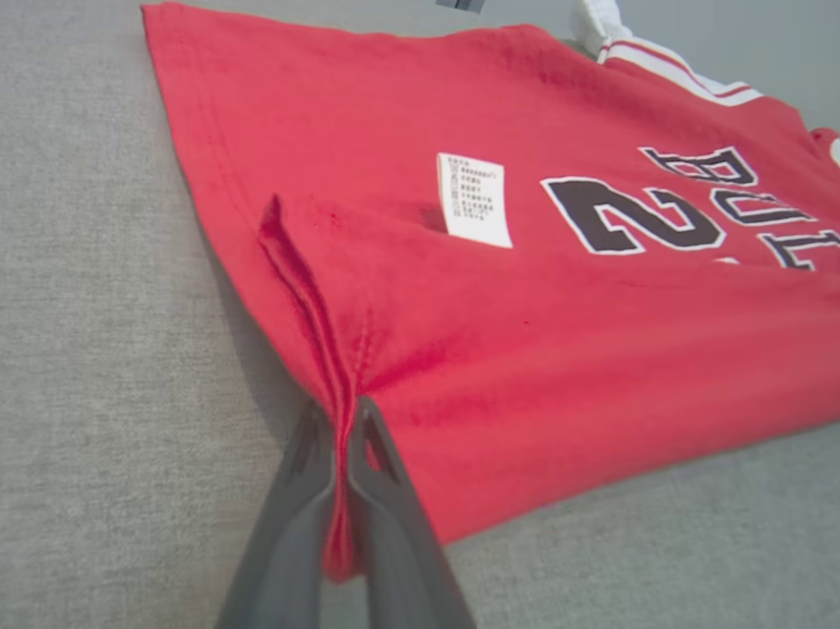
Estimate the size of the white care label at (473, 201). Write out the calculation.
Physical size ≈ 2.9 cm
Endpoints: (469, 158), (478, 241)
Apparent size = √((478 − 469)² + (241 − 158)²) = 83 px
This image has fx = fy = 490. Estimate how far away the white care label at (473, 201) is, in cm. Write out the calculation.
Depth = focal length × physical size / apparent size = 490 × 2.9 / 83 = 17.1 cm
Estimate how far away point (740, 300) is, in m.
0.185
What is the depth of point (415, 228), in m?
0.158
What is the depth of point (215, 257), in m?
0.148
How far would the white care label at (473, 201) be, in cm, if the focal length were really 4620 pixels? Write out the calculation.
Depth = focal length × physical size / apparent size = 4620 × 2.9 / 83 = 161.4 cm
